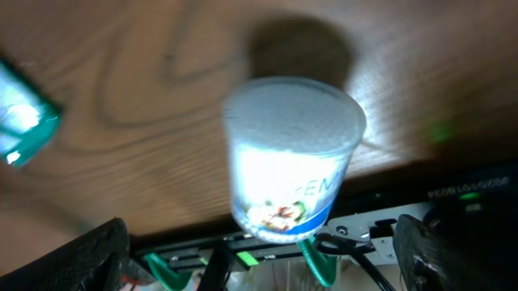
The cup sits 12.5 centimeters from the camera.
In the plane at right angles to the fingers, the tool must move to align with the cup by 1.5 centimeters to the right and 1.5 centimeters up.
